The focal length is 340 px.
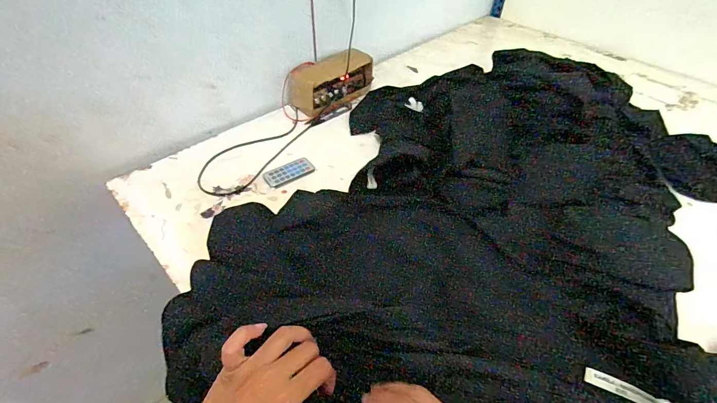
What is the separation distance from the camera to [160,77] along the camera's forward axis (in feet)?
1.780

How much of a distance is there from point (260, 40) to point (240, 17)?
5.4cm

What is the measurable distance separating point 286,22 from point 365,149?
0.930 feet

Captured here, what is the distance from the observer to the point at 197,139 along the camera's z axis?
66.8 centimetres

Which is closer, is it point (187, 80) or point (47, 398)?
point (187, 80)

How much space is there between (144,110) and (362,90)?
42.6 centimetres

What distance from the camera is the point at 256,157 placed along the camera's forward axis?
62.1 cm

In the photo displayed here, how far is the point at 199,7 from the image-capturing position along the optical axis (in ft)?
1.738

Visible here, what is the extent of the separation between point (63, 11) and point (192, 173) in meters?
0.267

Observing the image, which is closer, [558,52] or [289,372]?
[289,372]

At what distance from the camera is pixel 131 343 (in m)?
1.001

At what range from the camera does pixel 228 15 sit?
0.572 metres

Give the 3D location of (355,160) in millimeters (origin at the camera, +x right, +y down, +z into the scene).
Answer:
(-6, -78, 644)

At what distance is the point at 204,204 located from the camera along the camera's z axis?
0.551 m

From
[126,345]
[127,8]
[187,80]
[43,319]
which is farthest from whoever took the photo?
[126,345]

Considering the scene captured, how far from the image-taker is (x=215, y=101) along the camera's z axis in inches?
24.84

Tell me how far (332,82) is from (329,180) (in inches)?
9.23

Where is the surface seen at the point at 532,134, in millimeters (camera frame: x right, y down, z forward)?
(285, -110, 563)

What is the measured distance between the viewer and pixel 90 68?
0.457 metres

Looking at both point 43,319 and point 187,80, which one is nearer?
point 187,80

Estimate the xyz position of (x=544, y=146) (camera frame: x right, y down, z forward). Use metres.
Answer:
(0.301, -0.088, 0.554)

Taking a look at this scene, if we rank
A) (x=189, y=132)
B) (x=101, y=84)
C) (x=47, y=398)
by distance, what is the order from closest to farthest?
1. (x=101, y=84)
2. (x=189, y=132)
3. (x=47, y=398)

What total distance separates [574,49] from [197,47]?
3.217ft
